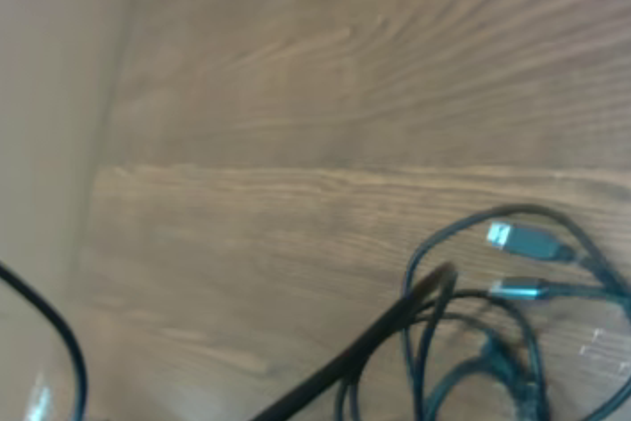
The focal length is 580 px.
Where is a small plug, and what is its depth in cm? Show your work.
Location: (528, 241)
Endpoints: (489, 234), (573, 251)
Apparent size = √((573 - 489)² + (251 - 234)²) = 86 px
Physical size ≈ 4.6 cm
Depth = focal length × physical size / apparent size = 580 × 4.6 / 86 = 31.0 cm
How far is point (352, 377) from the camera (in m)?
0.406
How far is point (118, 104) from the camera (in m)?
0.803
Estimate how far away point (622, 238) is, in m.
0.292
